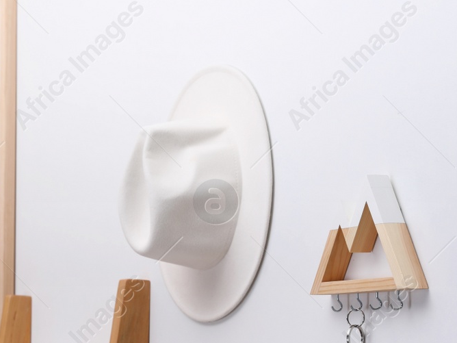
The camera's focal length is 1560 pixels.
### To pick up the hat crown, how wide is it across? (Unit: m) Use a full sentence.
The estimated width of the hat crown is 0.17 meters.

### Need to know how long the white wide-brim hat is before moving on. (Unit: m) Use a full sentence.
Lengthwise, the white wide-brim hat comes in at around 0.38 meters.

